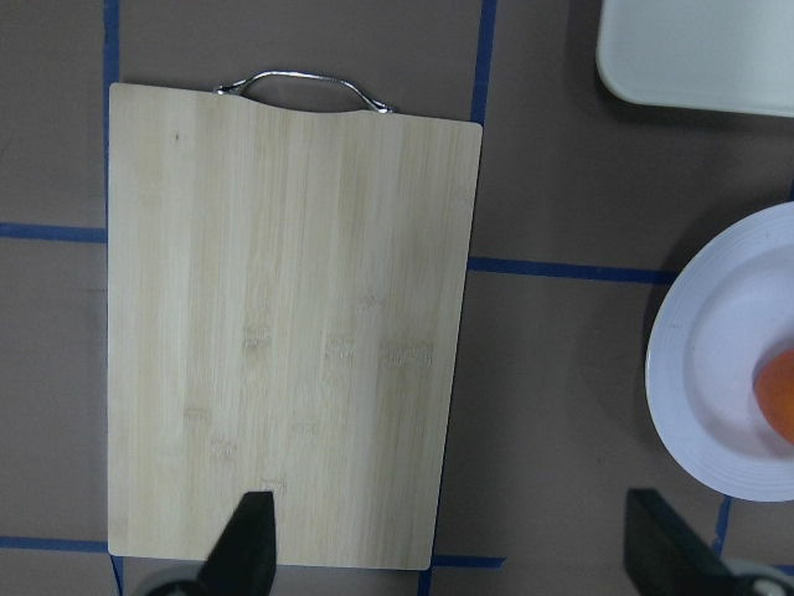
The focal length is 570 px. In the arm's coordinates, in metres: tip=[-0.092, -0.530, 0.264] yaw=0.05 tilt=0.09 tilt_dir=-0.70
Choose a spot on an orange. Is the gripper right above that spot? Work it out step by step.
Orange: pixel (776, 379)
Spot straight below the gripper: (396, 324)
Error right in the picture: about 0.280 m
Error up in the picture: about -0.045 m
Picture right, in the arm's axes = (cos(yaw), sin(yaw)) = (cos(0.05), sin(0.05)) = (0.999, 0.050)
Picture up, in the arm's axes = (-sin(yaw), cos(yaw)) = (-0.050, 0.999)
Move = error right * picture right + error up * picture up = 0.280 * (0.999, 0.050) + (-0.045) * (-0.050, 0.999) = (0.282, -0.031) m
New position = tip + move = (-0.092, -0.530) + (0.282, -0.031) = (0.190, -0.561) m
Distance to move = sqrt(0.282^2 + (-0.031)^2) = 0.284 m
Lined up (within 0.02 m)? 0.284 >= 0.02, so no
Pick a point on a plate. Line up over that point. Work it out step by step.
Plate: pixel (723, 323)
Spot straight below the gripper: (396, 324)
Error right in the picture: about 0.241 m
Error up in the picture: about -0.003 m
Picture right, in the arm's axes = (cos(yaw), sin(yaw)) = (cos(0.05), sin(0.05)) = (0.999, 0.050)
Picture up, in the arm's axes = (-sin(yaw), cos(yaw)) = (-0.050, 0.999)
Move = error right * picture right + error up * picture up = 0.241 * (0.999, 0.050) + (-0.003) * (-0.050, 0.999) = (0.241, 0.009) m
New position = tip + move = (-0.092, -0.530) + (0.241, 0.009) = (0.149, -0.521) m
Distance to move = sqrt(0.241^2 + 0.009^2) = 0.241 m
Already lined up (within 0.02 m)? 0.241 >= 0.02, so no
